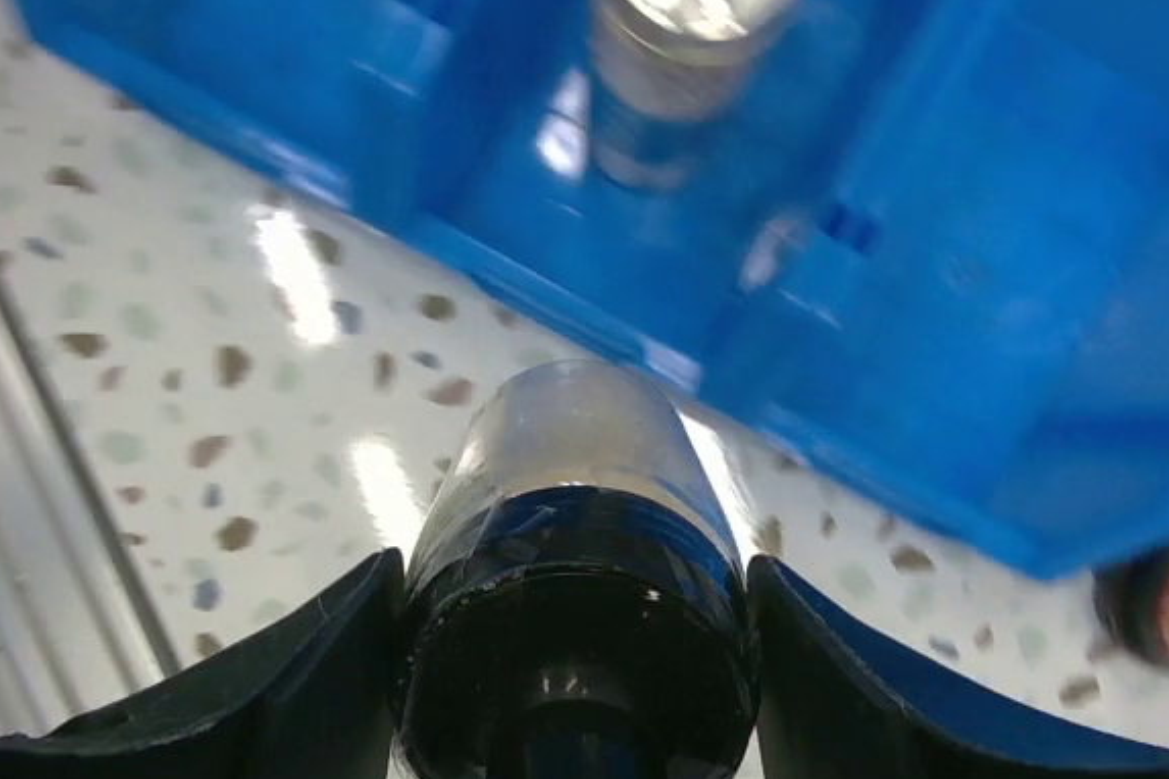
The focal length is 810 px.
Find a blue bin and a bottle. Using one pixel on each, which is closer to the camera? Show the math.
Blue bin: at (933, 266), depth ≈ 36.5 cm
Bottle: at (576, 694), depth ≈ 10.2 cm
Compare the depths: 10.2 < 36.5
Closer to the camera: bottle
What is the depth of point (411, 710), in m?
0.115
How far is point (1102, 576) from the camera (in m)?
0.370
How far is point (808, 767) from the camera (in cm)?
10.2
